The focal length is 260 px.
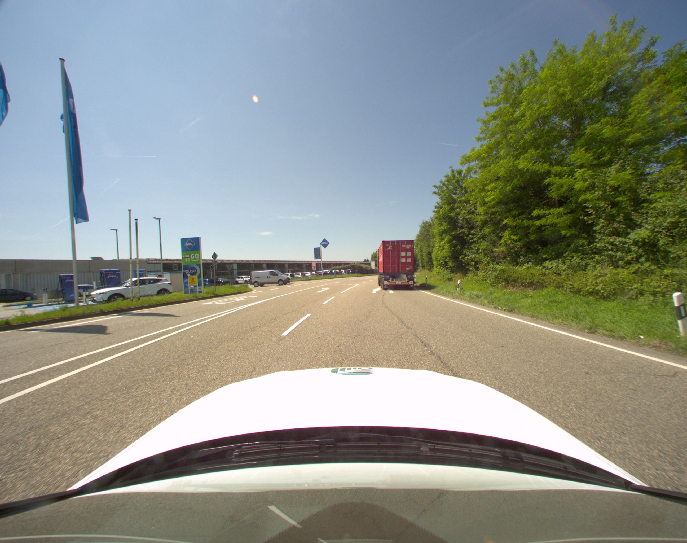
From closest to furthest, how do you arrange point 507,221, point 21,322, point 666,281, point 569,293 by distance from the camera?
point 666,281, point 21,322, point 569,293, point 507,221

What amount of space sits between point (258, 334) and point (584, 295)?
36.4ft

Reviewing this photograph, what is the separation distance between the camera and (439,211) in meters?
23.0

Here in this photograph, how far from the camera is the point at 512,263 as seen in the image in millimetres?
15564

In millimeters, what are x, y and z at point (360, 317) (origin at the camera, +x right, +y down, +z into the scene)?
(407, 1537, 8478)

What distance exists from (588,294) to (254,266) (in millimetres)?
57909

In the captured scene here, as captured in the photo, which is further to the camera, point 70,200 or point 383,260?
point 383,260

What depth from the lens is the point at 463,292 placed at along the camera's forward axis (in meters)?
14.3

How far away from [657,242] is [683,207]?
1.11 m

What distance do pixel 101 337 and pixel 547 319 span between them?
1162 centimetres

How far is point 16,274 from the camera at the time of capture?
29.2m

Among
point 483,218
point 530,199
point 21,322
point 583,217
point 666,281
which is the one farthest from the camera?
point 483,218

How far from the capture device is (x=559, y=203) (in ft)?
45.9

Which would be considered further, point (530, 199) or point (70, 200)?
point (530, 199)

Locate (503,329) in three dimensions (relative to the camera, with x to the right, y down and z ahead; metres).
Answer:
(4.00, 1.50, 6.61)

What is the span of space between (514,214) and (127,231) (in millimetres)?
20737

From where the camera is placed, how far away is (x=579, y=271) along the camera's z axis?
10445 mm

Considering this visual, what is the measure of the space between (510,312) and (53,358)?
38.6 feet

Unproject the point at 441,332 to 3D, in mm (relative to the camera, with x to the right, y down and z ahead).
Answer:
(2244, 1495, 6198)

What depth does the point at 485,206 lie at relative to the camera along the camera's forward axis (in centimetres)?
1608

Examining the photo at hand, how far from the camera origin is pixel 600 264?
10.1 meters

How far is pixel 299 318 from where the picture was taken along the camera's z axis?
8.44 metres

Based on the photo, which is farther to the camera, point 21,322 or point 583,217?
point 583,217
